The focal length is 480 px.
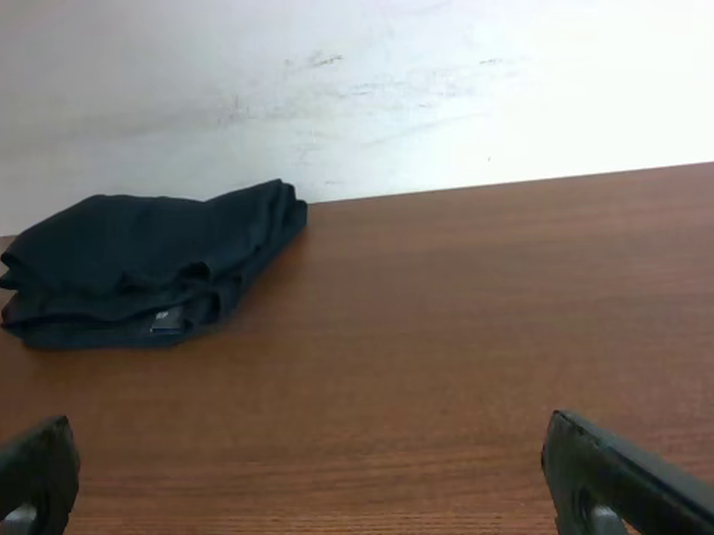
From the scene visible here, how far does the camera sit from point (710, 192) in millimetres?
544

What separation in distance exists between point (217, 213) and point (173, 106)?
0.163 m

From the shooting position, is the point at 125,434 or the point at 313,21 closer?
the point at 125,434

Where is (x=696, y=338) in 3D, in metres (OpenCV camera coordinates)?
(0.236, 0.050, 0.357)

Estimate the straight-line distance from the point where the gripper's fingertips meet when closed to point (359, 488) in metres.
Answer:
0.202

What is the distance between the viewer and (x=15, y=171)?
60.5cm

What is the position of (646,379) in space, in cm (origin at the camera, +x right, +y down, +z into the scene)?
(18.6, 7.3, 32.7)

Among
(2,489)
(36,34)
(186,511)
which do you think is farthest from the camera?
(36,34)

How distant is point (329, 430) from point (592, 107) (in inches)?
19.18

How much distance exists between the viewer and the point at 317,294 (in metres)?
0.446

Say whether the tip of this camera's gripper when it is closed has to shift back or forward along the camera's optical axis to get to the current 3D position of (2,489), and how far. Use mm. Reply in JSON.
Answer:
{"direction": "back", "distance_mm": 27}

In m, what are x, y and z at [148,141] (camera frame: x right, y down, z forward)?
(-0.265, -0.159, 0.588)

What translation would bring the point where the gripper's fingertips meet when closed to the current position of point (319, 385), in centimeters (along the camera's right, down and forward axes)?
(-1.8, 5.1, 25.2)

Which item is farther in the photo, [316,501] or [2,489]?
[316,501]

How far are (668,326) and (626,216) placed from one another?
0.599 ft

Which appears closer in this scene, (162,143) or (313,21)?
(313,21)

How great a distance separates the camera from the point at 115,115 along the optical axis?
1.872 ft

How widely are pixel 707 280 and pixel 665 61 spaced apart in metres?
0.279

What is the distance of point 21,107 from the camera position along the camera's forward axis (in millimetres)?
563

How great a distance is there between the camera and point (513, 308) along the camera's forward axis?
1.322ft

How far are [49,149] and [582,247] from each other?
2.085 feet

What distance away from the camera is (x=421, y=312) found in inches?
16.13

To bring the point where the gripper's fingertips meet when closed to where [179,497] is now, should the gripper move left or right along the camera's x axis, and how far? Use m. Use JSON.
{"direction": "left", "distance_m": 0.096}

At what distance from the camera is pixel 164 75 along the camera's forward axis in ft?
1.800

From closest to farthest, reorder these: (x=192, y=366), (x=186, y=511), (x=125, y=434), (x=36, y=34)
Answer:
(x=186, y=511) → (x=125, y=434) → (x=192, y=366) → (x=36, y=34)

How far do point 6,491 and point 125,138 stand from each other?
60.3cm

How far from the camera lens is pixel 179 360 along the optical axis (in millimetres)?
383
